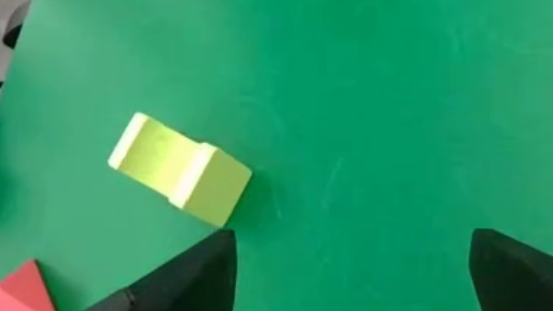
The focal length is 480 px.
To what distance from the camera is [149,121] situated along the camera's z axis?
0.742 feet

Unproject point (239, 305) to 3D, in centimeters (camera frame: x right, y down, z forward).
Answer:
(-1.5, 6.1, 19.3)

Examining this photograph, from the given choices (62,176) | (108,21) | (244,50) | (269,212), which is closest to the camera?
(269,212)

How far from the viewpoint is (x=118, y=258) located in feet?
0.786

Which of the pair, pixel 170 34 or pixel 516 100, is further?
pixel 170 34

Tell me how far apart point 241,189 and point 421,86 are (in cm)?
8.8

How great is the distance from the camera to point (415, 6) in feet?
0.678

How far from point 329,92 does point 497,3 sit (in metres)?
0.077

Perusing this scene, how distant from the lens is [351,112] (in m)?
0.202

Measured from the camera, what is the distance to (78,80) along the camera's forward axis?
32.6 cm

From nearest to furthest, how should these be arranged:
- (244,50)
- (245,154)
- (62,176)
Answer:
(245,154), (244,50), (62,176)

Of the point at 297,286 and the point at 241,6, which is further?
the point at 241,6

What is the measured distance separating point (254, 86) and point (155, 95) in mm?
69

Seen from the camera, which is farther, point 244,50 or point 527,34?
point 244,50

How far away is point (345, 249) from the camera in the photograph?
17.8 cm

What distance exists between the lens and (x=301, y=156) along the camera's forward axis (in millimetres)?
206

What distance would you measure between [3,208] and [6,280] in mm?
79

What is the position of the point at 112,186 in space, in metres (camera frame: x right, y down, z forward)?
(-0.088, 0.017, 0.264)

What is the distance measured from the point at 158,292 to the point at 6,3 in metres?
3.264

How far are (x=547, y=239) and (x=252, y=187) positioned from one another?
119 mm

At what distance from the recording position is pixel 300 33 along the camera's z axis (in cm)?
23.7

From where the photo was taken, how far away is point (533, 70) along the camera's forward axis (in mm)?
167

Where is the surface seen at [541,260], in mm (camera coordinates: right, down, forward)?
(48, 19, 83)
